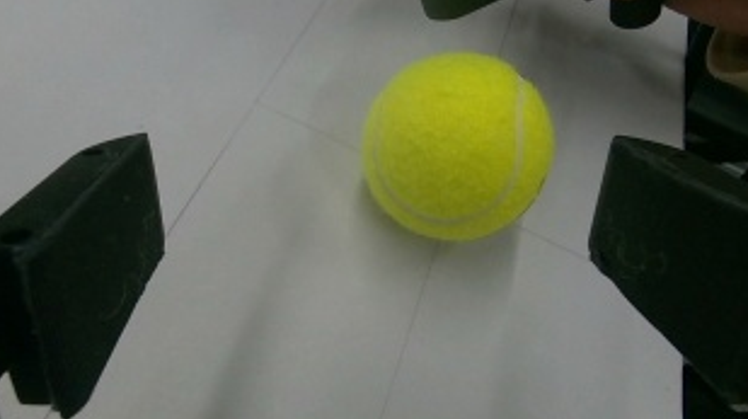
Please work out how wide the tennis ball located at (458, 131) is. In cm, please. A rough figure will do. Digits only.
6
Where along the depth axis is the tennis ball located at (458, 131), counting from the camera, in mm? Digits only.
161
